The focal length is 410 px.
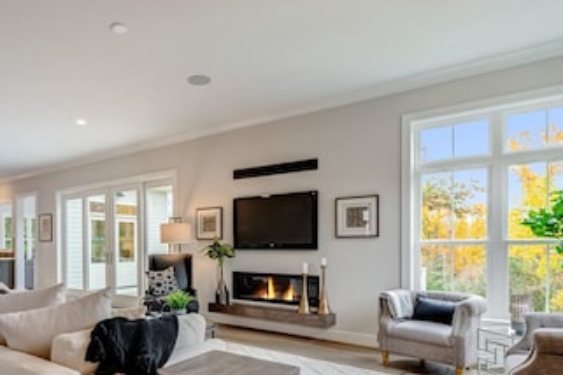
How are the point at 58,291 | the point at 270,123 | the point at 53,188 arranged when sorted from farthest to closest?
1. the point at 53,188
2. the point at 270,123
3. the point at 58,291

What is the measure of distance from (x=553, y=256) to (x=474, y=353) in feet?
4.07

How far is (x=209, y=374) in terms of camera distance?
164 centimetres

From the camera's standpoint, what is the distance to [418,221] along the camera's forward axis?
4753 millimetres

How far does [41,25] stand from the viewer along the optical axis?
2.97m

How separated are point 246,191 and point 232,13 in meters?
2.79

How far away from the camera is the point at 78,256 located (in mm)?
7296

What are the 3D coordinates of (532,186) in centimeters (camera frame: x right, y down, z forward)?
(219, 6, 443)

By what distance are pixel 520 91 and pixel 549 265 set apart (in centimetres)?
159

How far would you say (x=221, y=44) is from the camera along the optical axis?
3630 millimetres

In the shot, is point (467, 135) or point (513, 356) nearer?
point (513, 356)

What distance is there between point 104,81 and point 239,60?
4.50 ft

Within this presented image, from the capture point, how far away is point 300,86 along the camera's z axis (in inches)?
186

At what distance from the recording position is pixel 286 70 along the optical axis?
14.1 feet

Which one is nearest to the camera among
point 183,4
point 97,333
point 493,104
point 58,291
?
point 97,333

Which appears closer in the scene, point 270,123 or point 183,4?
point 183,4

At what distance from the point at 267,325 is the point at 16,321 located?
4.03m

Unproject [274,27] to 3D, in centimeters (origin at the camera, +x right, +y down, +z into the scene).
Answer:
(-12, -120, 346)

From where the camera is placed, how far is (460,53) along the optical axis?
4302 millimetres

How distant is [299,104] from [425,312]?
8.87 feet

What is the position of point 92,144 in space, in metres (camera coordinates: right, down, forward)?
(-3.09, -0.69, 6.30)

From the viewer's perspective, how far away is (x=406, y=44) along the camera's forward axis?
158 inches

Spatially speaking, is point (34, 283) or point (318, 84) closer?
point (318, 84)
